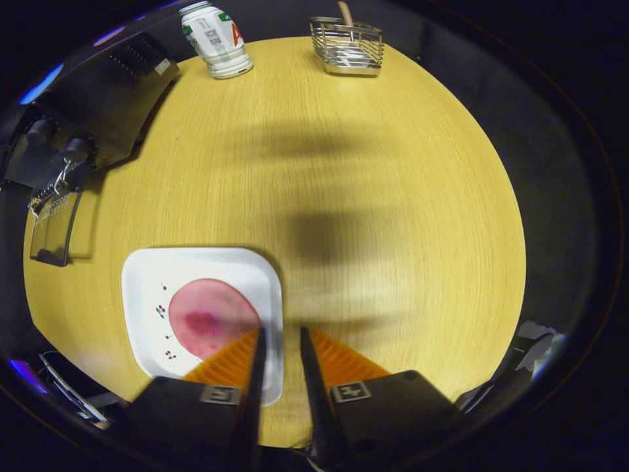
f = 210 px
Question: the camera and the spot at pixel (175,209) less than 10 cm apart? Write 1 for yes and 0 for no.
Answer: 0

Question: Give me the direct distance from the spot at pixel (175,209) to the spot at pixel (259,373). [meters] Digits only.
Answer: 0.172

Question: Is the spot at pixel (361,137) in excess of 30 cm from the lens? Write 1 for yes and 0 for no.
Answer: 0

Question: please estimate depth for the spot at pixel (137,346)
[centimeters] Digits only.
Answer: 13.2

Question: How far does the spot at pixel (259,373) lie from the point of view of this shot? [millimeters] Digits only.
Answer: 84

